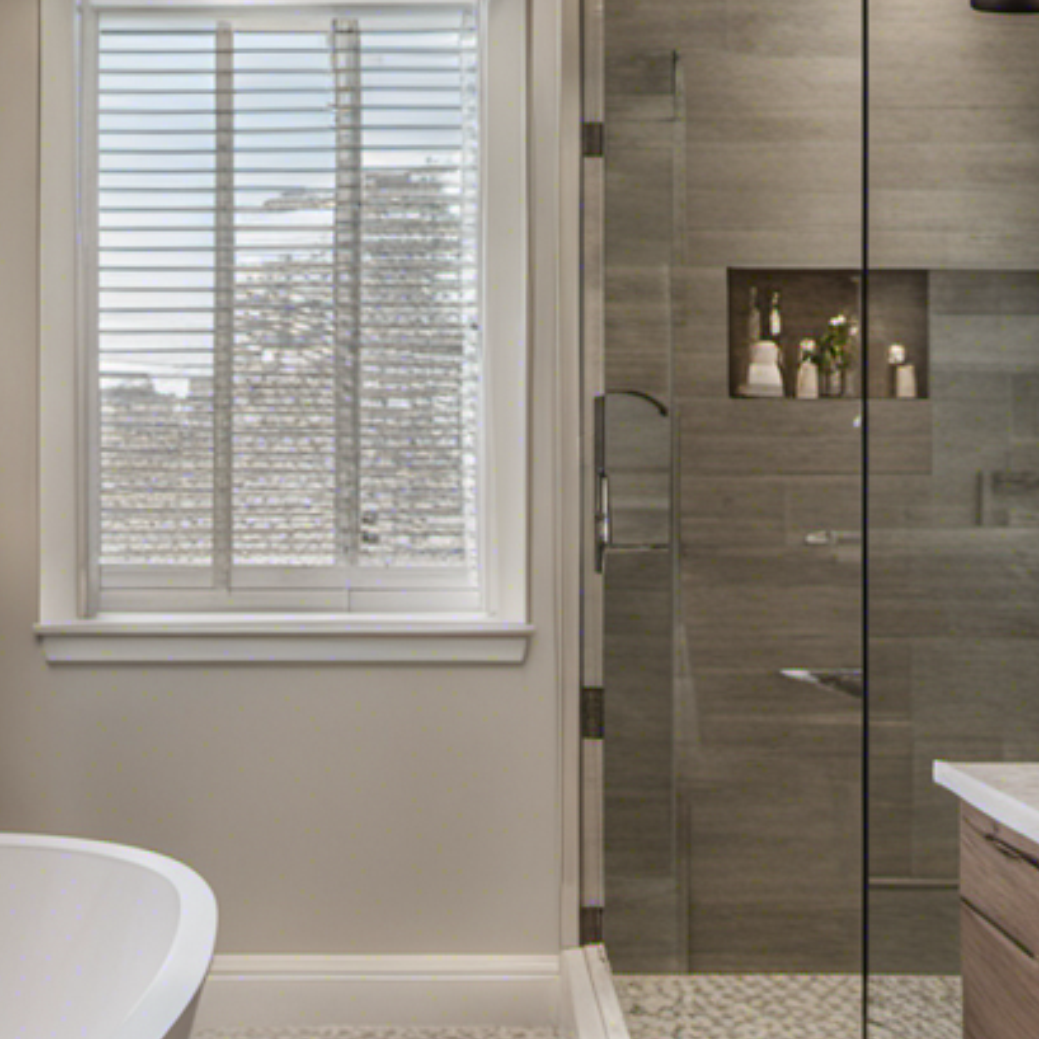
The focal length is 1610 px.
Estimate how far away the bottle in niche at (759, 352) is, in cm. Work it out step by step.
Edges: (768, 296), (768, 398)
True span ≈ 21.6 cm
Span in pixels = 398 − 296 = 102 px
Depth = focal length × true span / span in pixels = 1610 × 21.6 / 102 = 340.9 cm
